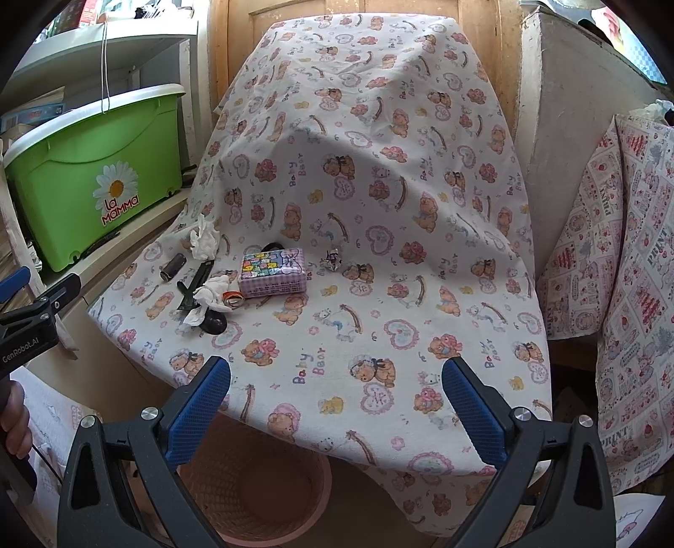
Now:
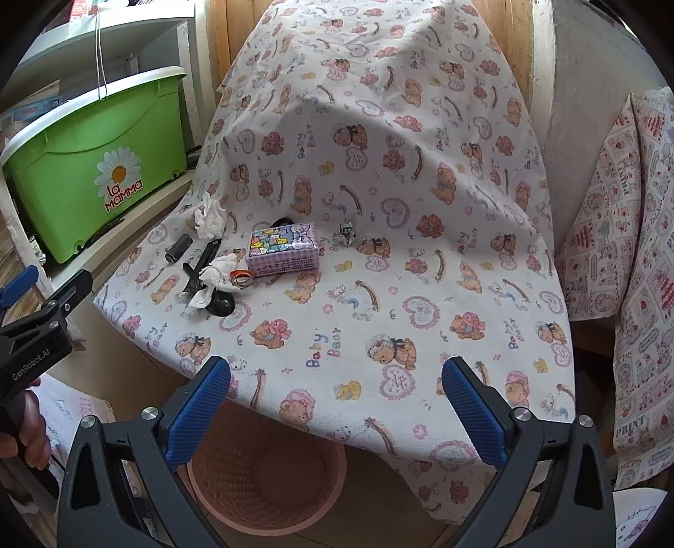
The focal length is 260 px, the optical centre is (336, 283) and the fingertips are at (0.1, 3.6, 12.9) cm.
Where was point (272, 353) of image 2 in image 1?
[261, 369]
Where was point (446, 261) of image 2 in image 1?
[427, 286]
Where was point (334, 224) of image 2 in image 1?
[322, 250]
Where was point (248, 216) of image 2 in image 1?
[240, 239]
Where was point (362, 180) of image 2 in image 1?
[348, 209]
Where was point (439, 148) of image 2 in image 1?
[422, 178]
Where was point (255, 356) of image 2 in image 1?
[246, 372]
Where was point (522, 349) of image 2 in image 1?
[498, 368]
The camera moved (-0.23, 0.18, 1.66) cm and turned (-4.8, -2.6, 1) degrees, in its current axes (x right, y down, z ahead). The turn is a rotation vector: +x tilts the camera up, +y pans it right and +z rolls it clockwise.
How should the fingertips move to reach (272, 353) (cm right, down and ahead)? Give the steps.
Match in image 1: (261, 369)
Lens distortion: small
Corrected for the turn = (261, 369) rotated by (4.8, 2.6, -1) degrees = (276, 346)
Disparity in y = 346 − 353 = -7 px, too small to triangulate
Depth ≈ 19.2 cm
Right of the camera ≈ -5.0 cm
Down from the camera ≈ 5.4 cm
Offset = (right, down, depth) − fingertips = (-5.0, 5.4, 19.2) − (0.1, 3.6, 12.9) = (-5.1, 1.8, 6.3) cm
Between the fingers? no
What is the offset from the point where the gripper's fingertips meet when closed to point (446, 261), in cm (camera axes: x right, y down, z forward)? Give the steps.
Match in image 1: (427, 286)
Lens distortion: small
Corrected for the turn = (427, 286) rotated by (4.8, 2.6, -1) degrees = (441, 262)
Disparity in x = 441 − 446 = -5 px, too small to triangulate
Depth ≈ 25.1 cm
Right of the camera ≈ 11.4 cm
Down from the camera ≈ -2.3 cm
Offset = (right, down, depth) − fingertips = (11.4, -2.3, 25.1) − (0.1, 3.6, 12.9) = (11.3, -5.9, 12.2) cm
Between the fingers? no
